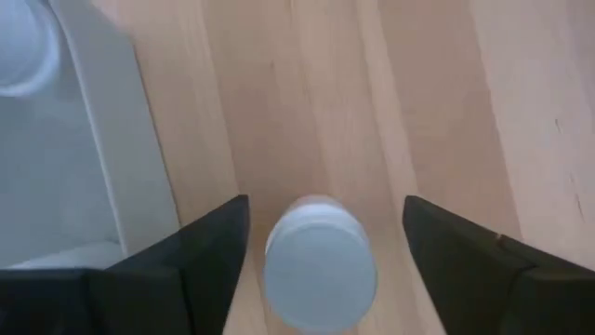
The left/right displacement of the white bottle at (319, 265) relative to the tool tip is 0.4 cm left.
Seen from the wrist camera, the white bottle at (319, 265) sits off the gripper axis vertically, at 0.6 cm down.
